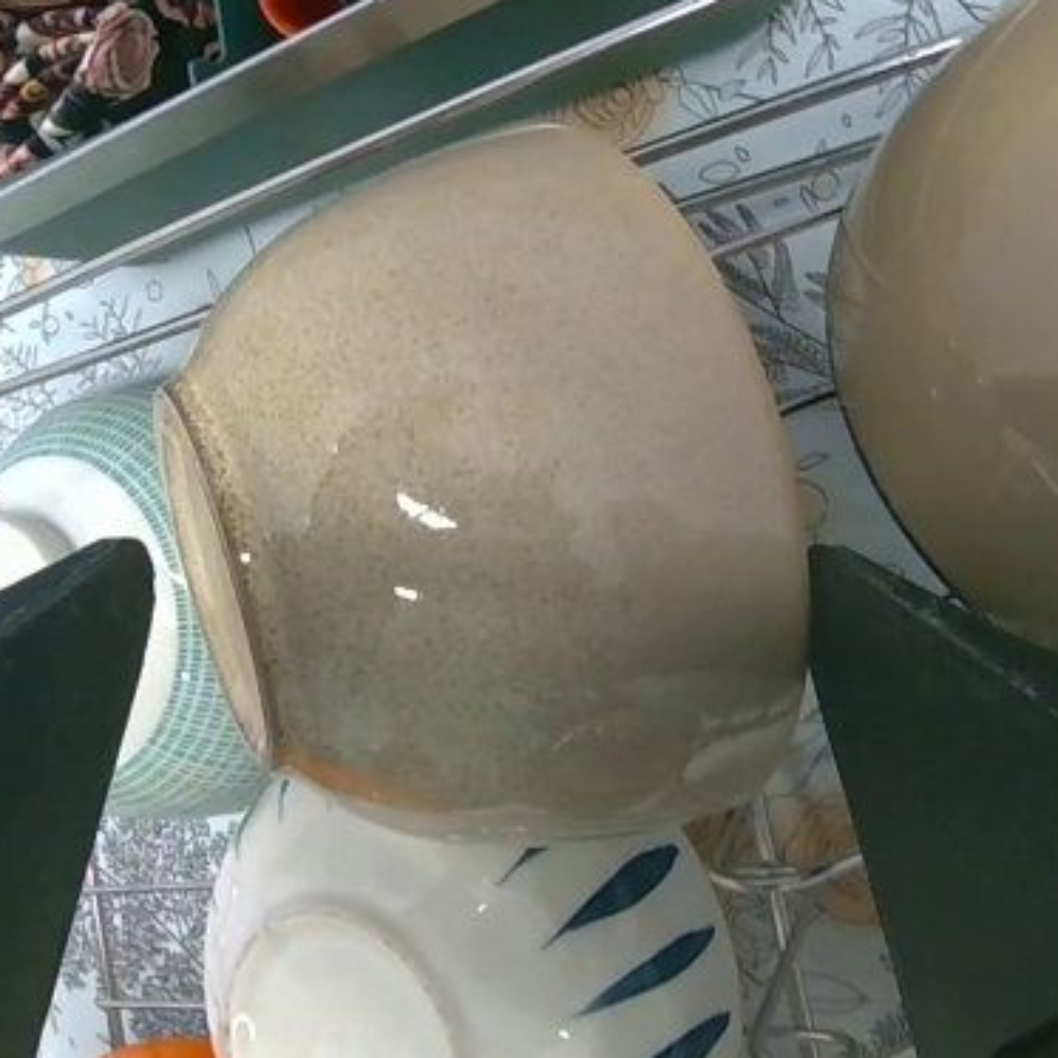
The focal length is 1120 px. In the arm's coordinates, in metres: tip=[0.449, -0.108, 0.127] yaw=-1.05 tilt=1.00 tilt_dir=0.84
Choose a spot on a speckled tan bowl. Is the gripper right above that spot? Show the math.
Speckled tan bowl: at (477, 449)
Going straight down, the gripper lands at: (472, 572)
Gap right in the picture ≈ 0.008 m
Gap up in the picture ≈ 0.015 m
Picture right, in the arm's axes = (cos(yaw), sin(yaw)) = (cos(-1.05), sin(-1.05)) = (0.498, -0.867)
Picture up, in the arm's axes = (-sin(yaw), cos(yaw)) = (0.867, 0.498)
Move = gap right × picture right + gap up × picture up = 0.008 × (0.498, -0.867) + 0.015 × (0.867, 0.498) = (0.017, 0.001) m
New position = tip + move = (0.449, -0.108) + (0.017, 0.001) = (0.466, -0.107) m
Distance to move = √(0.017² + 0.001²) = 0.017 m
Lined up (within 0.02 m)? 0.017 < 0.02, so yes
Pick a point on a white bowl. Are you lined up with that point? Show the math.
White bowl: at (387, 968)
Going straight down, the gripper lands at: (472, 572)
Gap right in the picture ≈ -0.033 m
Gap up in the picture ≈ -0.072 m
Picture right, in the arm's axes = (cos(yaw), sin(yaw)) = (cos(-1.05), sin(-1.05)) = (0.498, -0.867)
Picture up, in the arm's axes = (-sin(yaw), cos(yaw)) = (0.867, 0.498)
Move = gap right × picture right + gap up × picture up = -0.033 × (0.498, -0.867) + (-0.072) × (0.867, 0.498) = (-0.079, -0.007) m
New position = tip + move = (0.449, -0.108) + (-0.079, -0.007) = (0.370, -0.115) m
Distance to move = √((-0.079)² + (-0.007)²) = 0.079 m
Lined up (within 0.02 m)? 0.079 ≥ 0.02, so no
